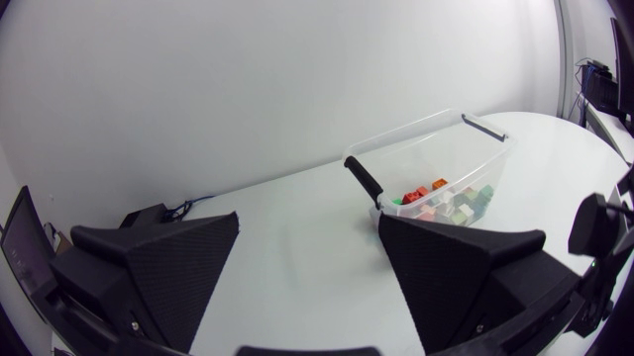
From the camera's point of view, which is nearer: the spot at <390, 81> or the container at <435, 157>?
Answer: container at <435, 157>
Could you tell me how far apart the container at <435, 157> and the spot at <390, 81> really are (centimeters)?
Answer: 28.7
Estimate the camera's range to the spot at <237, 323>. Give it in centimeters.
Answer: 32.1
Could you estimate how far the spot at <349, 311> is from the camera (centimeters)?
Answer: 30.3
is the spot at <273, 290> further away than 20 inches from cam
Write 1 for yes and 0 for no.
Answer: 0
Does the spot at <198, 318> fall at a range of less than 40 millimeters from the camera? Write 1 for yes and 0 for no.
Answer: 0
